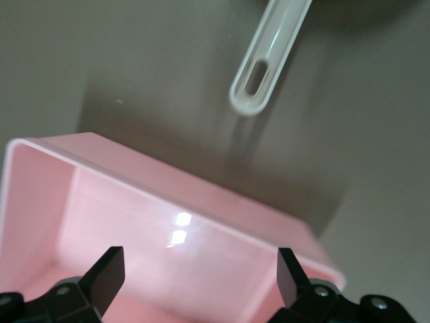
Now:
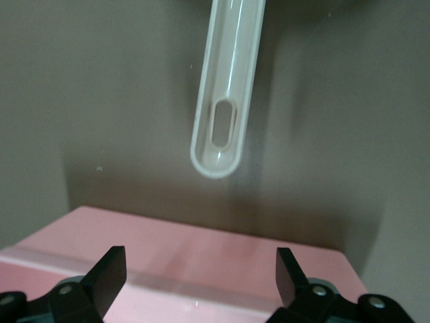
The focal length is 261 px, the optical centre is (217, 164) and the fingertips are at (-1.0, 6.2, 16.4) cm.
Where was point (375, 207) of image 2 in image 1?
[340, 189]
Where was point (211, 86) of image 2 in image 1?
[256, 47]
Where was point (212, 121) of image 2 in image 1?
[249, 73]
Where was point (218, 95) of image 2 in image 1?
[258, 56]
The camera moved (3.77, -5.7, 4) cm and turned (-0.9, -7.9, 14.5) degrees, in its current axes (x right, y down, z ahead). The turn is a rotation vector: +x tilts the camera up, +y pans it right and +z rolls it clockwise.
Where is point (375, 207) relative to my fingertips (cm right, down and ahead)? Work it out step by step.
In image 1: (340, 189)
Lens distortion: small
Without the rotation = (340, 189) rotated by (0.9, 7.9, -14.5) degrees = (389, 148)
Disparity in y = 148 - 207 = -59 px
Pixels from centre = 148 - 164 = -16 px
Depth = (focal length · move down - pixels from centre · move ahead) / disparity = (261 · (-5.7) - (-16) · 4) / (-59) = (-1487.7 - (-64)) / (-59) = -1423.7 / (-59) = 24.1 cm
Right of the camera ≈ 14.7 cm
Down from the camera ≈ 4.0 cm
Offset = (right, down, depth) - fingertips = (14.7, 4.0, 24.1) - (-1.0, 6.2, 16.4) = (15.7, -2.2, 7.7) cm
Between the fingers? no
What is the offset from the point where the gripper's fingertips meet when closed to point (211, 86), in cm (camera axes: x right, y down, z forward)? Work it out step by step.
In image 1: (256, 47)
Lens distortion: small
Without the rotation = (256, 47) rotated by (0.9, 7.9, -14.5) degrees = (261, 29)
Disparity in y = 29 - 86 = -57 px
Pixels from centre = 29 - 164 = -135 px
Depth = (focal length · move down - pixels from centre · move ahead) / disparity = (261 · (-5.7) - (-135) · 4) / (-57) = (-1487.7 - (-540)) / (-57) = -947.7 / (-57) = 16.6 cm
Right of the camera = (x - centre x) · depth / focal length = (211 - 217) · 16.6 / 261 = -0.4 cm
Down from the camera = (y - centre y) · depth / focal length = (86 - 164) · 16.6 / 261 = -5.0 cm
Offset = (right, down, depth) - fingertips = (-0.4, -5.0, 16.6) - (-1.0, 6.2, 16.4) = (0.6, -11.2, 0.2) cm
Between the fingers? no
